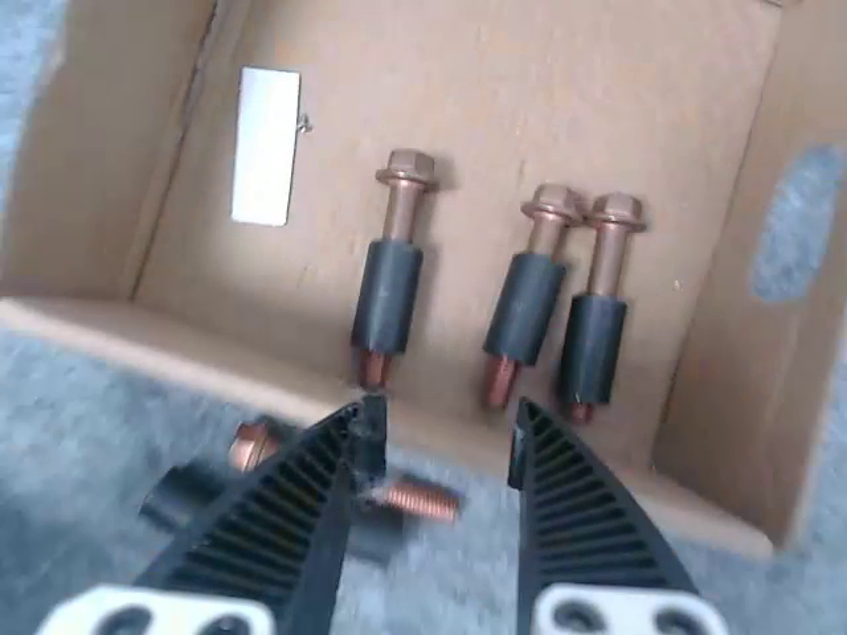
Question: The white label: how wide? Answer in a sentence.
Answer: From the image, the width of the white label is estimated at 0.018m.

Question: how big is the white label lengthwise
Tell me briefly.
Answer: The estimated length of the white label is 0.050m.

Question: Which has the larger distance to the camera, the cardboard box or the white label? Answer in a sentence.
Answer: Between the cardboard box and the white label, the one lying at greater depth is the white label.

